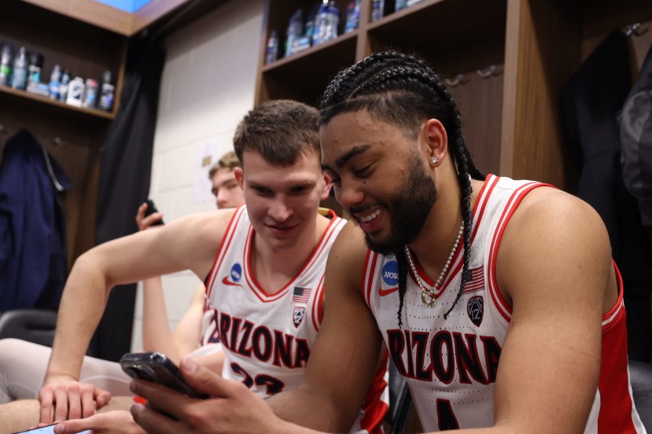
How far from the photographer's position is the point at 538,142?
83.1 inches

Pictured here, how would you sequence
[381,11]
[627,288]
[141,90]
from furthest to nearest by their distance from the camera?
[141,90]
[381,11]
[627,288]

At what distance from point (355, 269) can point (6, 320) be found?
5.85 ft

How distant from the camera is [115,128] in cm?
412

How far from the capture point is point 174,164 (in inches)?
156

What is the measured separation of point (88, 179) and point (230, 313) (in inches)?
119

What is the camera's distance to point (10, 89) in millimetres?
3959

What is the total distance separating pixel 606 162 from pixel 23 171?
3.26 meters

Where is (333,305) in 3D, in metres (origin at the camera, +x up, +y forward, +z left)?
(-0.17, 1.37, -0.01)

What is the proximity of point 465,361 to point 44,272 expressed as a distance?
326 centimetres

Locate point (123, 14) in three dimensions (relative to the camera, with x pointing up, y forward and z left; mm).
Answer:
(1184, 4236, 1176)

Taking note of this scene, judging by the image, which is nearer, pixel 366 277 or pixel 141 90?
pixel 366 277

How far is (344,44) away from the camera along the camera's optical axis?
2.74 metres

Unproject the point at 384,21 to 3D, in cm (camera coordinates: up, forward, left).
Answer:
(71, 254, -21)

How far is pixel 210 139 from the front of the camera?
366 cm

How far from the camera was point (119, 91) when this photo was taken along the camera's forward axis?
433cm

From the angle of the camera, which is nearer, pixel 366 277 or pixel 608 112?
pixel 366 277

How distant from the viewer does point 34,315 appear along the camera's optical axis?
2.74m

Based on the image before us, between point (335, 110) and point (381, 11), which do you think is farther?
point (381, 11)

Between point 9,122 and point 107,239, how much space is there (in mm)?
985

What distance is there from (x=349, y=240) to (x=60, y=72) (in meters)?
3.36

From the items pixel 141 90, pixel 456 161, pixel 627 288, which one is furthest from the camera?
pixel 141 90

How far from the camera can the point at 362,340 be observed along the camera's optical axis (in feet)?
4.37
